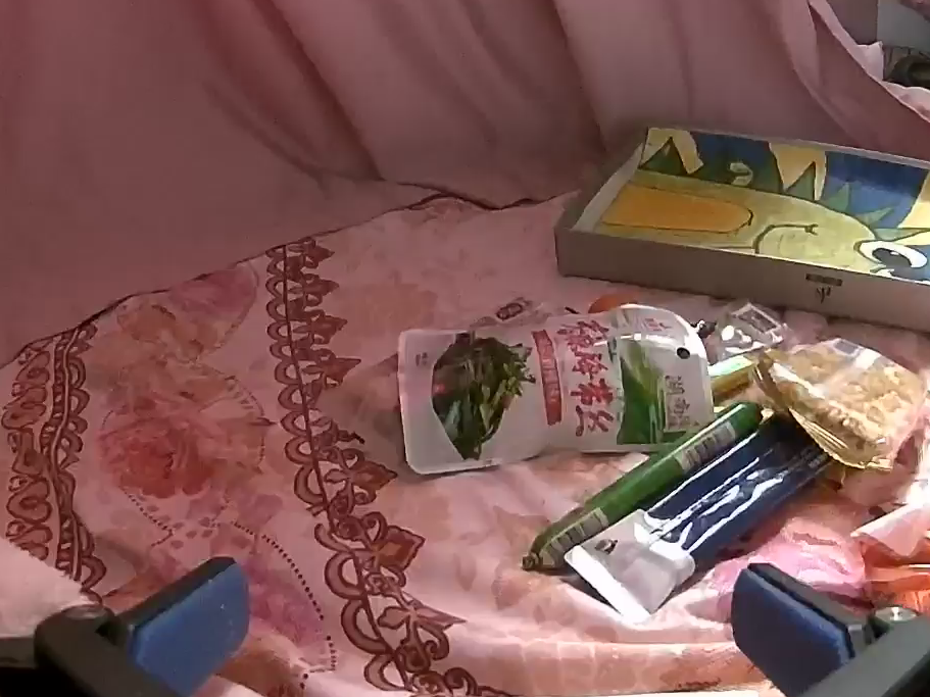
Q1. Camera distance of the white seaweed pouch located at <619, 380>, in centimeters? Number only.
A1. 37.3

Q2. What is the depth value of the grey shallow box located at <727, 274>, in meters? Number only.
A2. 0.468

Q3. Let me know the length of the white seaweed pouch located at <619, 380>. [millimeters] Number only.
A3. 156

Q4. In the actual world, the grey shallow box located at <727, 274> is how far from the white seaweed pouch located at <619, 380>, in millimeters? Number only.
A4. 148

